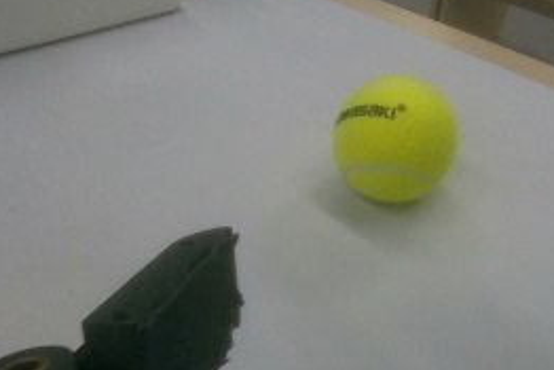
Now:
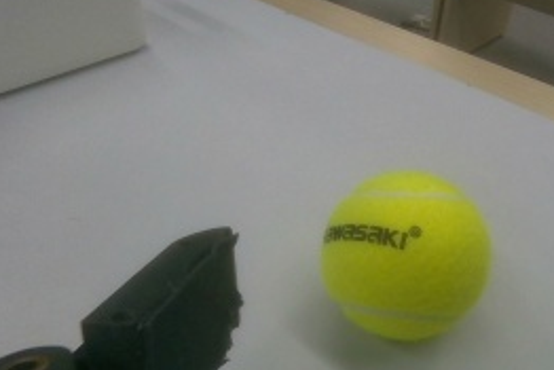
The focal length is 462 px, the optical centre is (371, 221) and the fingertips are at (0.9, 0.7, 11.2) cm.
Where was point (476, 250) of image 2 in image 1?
[445, 126]
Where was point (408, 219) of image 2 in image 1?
[397, 99]
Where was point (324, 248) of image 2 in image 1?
[336, 129]
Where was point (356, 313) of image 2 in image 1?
[357, 175]
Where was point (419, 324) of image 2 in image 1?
[403, 179]
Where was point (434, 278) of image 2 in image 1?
[413, 140]
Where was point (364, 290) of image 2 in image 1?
[364, 150]
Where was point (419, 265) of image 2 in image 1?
[403, 130]
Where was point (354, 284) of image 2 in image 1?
[356, 147]
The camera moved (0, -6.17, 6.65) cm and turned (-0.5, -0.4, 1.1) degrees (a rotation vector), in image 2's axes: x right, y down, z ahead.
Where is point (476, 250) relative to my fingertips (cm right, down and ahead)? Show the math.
Match in image 1: (445, 126)
Lens distortion: small
Corrected for the turn = (445, 126) rotated by (0.5, 0.4, -1.1) degrees = (447, 120)
Disparity in y = 120 - 250 = -130 px
Pixels from centre = 120 - 221 = -101 px
Depth = (focal length · move down - pixels from centre · move ahead) / disparity = (462 · (-6.17) - (-101) · 6.65) / (-130) = (-2850.54 - (-671.65)) / (-130) = -2178.89 / (-130) = 16.8 cm
Right of the camera = (x - centre x) · depth / focal length = (476 - 371) · 16.8 / 462 = 3.8 cm
Down from the camera = (y - centre y) · depth / focal length = (250 - 221) · 16.8 / 462 = 1.1 cm
From the fingertips = (right, down, depth) - fingertips = (3.8, 1.1, 16.8) - (0.9, 0.7, 11.2) = (2.9, 0.4, 5.6) cm
Between the fingers? no
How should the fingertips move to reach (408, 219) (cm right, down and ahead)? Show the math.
Match in image 1: (397, 99)
Lens distortion: small
Corrected for the turn = (397, 99) rotated by (0.5, 0.4, -1.1) degrees = (398, 94)
Disparity in y = 94 - 219 = -125 px
Pixels from centre = 94 - 221 = -127 px
Depth = (focal length · move down - pixels from centre · move ahead) / disparity = (462 · (-6.17) - (-127) · 6.65) / (-125) = (-2850.54 - (-844.55)) / (-125) = -2005.99 / (-125) = 16.0 cm
Right of the camera = (x - centre x) · depth / focal length = (408 - 371) · 16.0 / 462 = 1.3 cm
Down from the camera = (y - centre y) · depth / focal length = (219 - 221) · 16.0 / 462 = -0.1 cm
From the fingertips = (right, down, depth) - fingertips = (1.3, -0.1, 16.0) - (0.9, 0.7, 11.2) = (0.4, -0.8, 4.8) cm
Between the fingers? no
